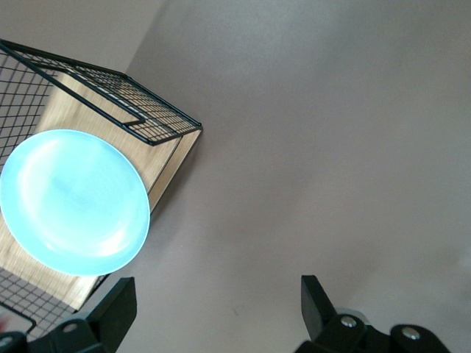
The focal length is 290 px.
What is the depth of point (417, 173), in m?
0.473
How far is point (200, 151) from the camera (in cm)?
49.0
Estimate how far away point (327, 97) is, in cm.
45.4
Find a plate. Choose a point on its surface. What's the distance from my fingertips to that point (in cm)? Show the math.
Where the fingertips would meet: at (218, 281), depth ≈ 16.4 cm
Plate: at (74, 201), depth ≈ 34.2 cm
Ahead = object depth - fingertip depth = 34.2 - 16.4 = 17.8 cm
Right of the fingertips ≈ -18.6 cm
Down from the fingertips ≈ -3.0 cm
Total distance = √(ahead² + right² + down²) = √(17.8² + (-18.6)² + (-3.0)²) = 25.9 cm
